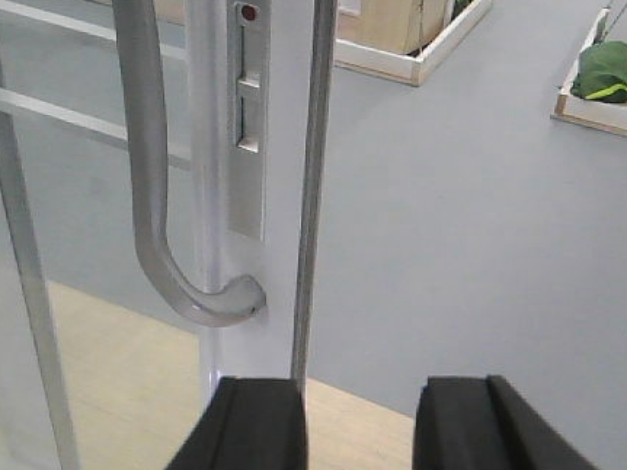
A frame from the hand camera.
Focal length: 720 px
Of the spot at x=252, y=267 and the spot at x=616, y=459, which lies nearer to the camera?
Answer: the spot at x=252, y=267
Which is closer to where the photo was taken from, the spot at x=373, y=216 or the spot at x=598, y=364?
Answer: the spot at x=598, y=364
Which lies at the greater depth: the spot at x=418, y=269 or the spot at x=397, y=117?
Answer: the spot at x=397, y=117
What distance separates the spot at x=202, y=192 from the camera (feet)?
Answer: 1.5 ft
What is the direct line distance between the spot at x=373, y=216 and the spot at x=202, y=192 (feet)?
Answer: 5.0 ft
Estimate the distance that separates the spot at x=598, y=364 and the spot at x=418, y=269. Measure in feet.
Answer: 1.6 ft
